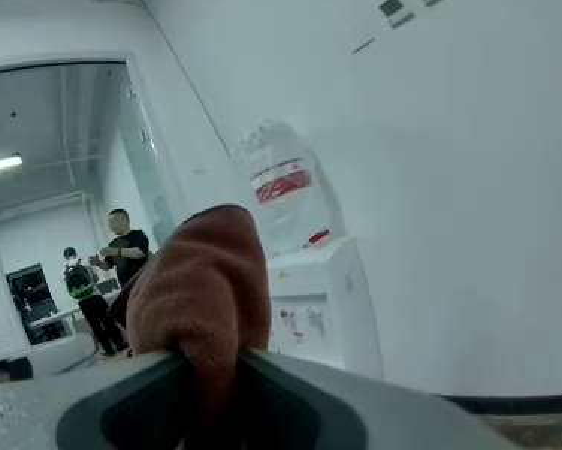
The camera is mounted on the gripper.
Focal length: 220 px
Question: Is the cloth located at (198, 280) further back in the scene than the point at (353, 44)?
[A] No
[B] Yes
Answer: A

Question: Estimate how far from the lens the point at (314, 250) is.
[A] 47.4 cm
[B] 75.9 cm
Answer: B

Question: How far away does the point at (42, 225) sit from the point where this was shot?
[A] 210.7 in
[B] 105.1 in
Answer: B

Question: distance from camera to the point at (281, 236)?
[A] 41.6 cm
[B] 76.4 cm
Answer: B

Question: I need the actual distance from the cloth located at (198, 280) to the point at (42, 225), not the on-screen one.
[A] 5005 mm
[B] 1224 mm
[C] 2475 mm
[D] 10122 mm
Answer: A

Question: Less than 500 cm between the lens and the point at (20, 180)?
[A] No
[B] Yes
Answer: B

